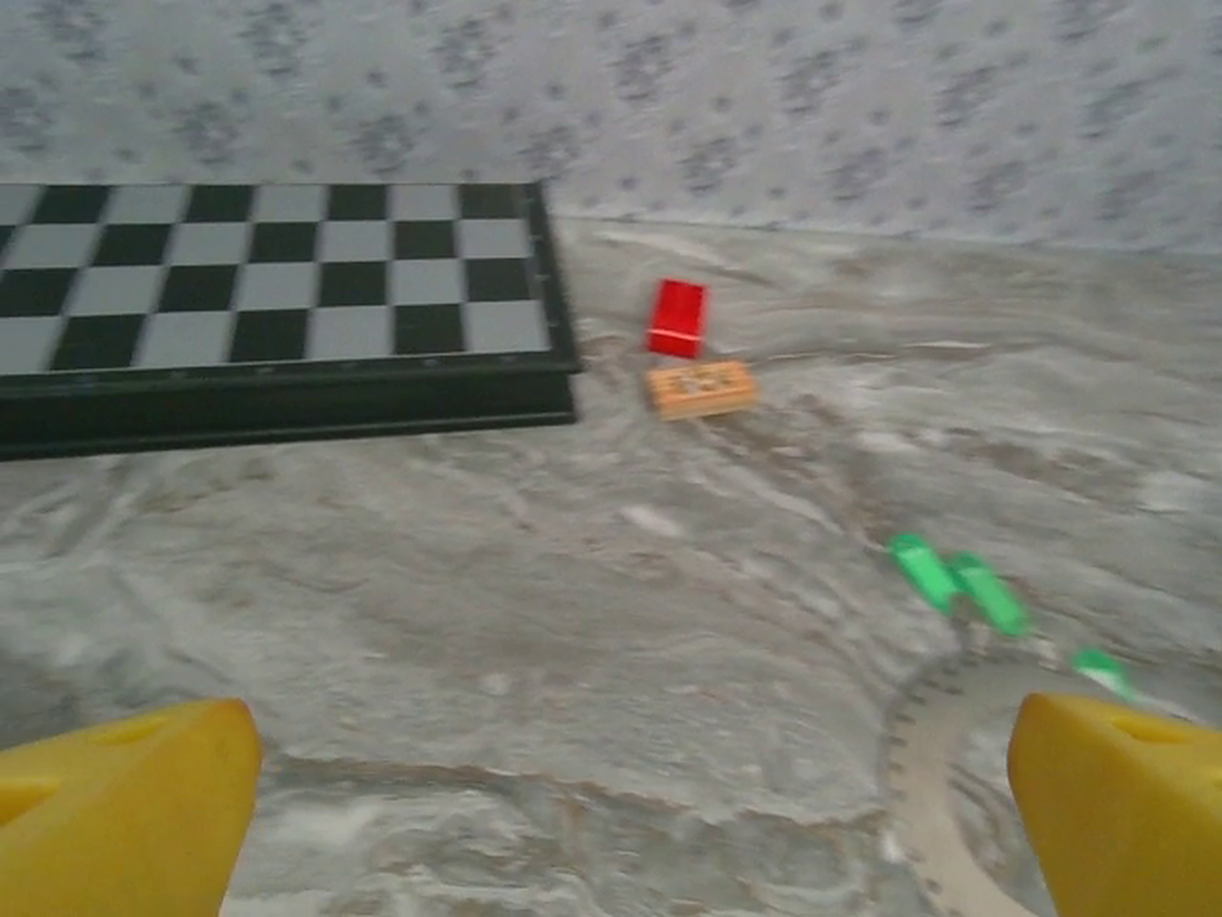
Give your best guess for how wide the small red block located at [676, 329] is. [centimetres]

~3 cm

